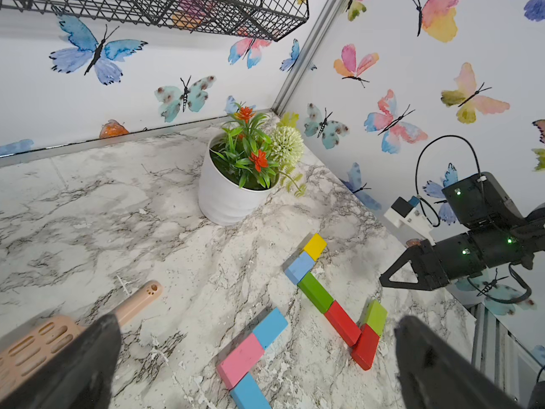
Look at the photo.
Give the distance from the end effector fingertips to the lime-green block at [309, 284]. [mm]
423 millimeters
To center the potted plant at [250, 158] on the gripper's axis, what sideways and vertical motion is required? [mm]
left 7 millimeters / down 88 millimeters
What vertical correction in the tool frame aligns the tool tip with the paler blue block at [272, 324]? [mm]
down 289 millimeters
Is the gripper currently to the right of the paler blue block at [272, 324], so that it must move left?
no
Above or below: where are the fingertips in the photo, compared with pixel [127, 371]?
above
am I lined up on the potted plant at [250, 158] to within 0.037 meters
no
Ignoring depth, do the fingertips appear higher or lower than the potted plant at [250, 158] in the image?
lower
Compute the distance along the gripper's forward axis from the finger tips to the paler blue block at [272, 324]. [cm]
20.6 centimeters
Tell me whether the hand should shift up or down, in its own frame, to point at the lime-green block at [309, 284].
down
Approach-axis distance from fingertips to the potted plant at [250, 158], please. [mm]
308 millimeters
